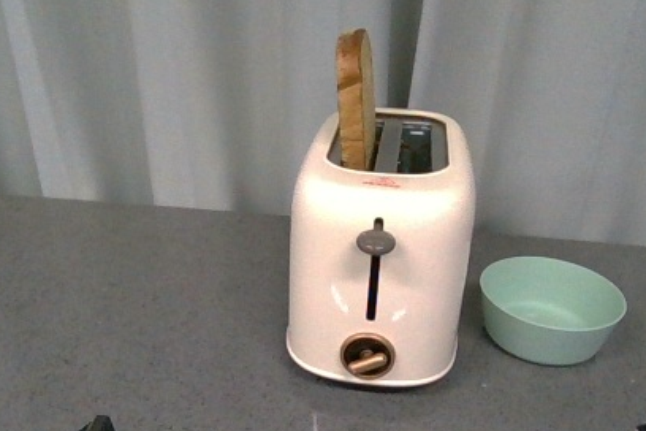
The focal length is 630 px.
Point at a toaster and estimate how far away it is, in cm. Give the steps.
Position in the image: (380, 236)
Endpoints: (290, 238), (468, 256)
Size in pixels = sqrt((468 - 290)**2 + (256 - 238)**2) = 179 px
Actual size ~ 12.1 cm
Distance = focal length * actual size / size in pixels = 630 * 12.1 / 179 = 42.6 cm
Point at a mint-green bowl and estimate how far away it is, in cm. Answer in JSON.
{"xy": [553, 309], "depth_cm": 57.8}
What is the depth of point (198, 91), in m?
0.692
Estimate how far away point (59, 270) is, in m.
0.641
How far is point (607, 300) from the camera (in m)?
0.535
